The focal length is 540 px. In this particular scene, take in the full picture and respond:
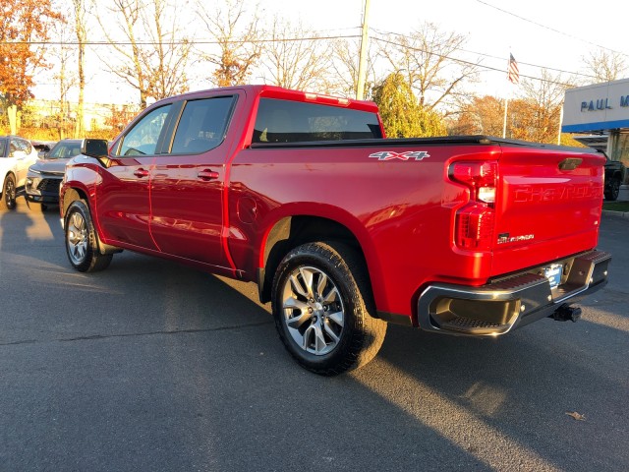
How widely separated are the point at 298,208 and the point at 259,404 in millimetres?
1286

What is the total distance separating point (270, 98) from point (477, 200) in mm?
2306

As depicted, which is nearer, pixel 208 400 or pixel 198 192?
pixel 208 400

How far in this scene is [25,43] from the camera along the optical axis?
29.4 metres

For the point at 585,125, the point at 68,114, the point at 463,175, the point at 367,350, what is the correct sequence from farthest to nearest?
the point at 68,114 > the point at 585,125 > the point at 367,350 > the point at 463,175

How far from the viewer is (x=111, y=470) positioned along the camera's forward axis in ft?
8.43

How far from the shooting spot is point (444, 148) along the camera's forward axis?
2887 mm

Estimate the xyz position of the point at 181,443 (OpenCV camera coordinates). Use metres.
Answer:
(-0.69, 1.08, 2.80)

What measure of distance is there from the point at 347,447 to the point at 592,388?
1.85m

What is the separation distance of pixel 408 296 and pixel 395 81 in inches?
586

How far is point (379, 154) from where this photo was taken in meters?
3.17

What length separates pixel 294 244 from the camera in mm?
4023

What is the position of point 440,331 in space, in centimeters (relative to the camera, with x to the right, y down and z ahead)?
(70, 53, 297)

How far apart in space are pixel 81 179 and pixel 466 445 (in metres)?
5.17

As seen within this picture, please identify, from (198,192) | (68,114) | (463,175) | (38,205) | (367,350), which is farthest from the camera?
(68,114)

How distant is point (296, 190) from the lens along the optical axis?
12.0 ft

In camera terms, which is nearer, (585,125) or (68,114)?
(585,125)

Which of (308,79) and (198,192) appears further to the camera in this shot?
(308,79)

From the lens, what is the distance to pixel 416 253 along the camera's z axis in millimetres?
3020

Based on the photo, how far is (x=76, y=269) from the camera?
658cm

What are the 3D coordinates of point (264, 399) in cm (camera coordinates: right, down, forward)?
(-31, 101, 332)

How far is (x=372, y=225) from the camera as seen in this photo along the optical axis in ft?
10.5

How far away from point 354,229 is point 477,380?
1395mm
